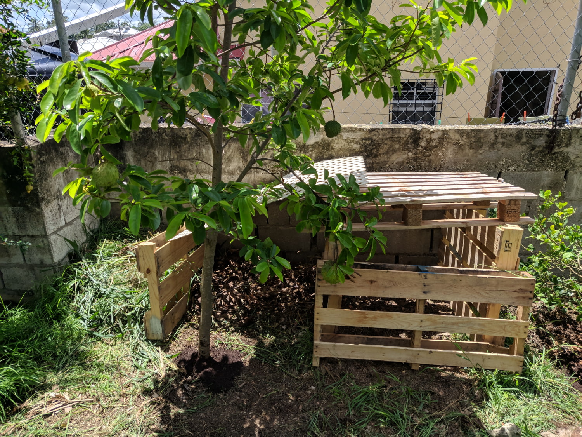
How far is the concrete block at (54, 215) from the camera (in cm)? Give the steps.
Edge pixels: (50, 202), (55, 230)
Actual size ≈ 22.9 cm
Apparent size = √((55 - 50)² + (230 - 202)²) = 28 px
Focal length ≈ 390 px
Distance from the camera = focal length · actual size / apparent size = 390 · 22.9 / 28 = 319.0 cm
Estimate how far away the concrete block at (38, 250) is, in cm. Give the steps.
Edge pixels: (23, 251), (52, 251)
Actual size ≈ 23.3 cm
Apparent size = 52 - 23 = 29 px
Distance from the camera = focal length · actual size / apparent size = 390 · 23.3 / 29 = 313.3 cm
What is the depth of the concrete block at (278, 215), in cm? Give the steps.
Edge pixels: (278, 201), (278, 226)
Actual size ≈ 21.7 cm
Apparent size = 226 - 201 = 25 px
Distance from the camera = focal length · actual size / apparent size = 390 · 21.7 / 25 = 338.5 cm
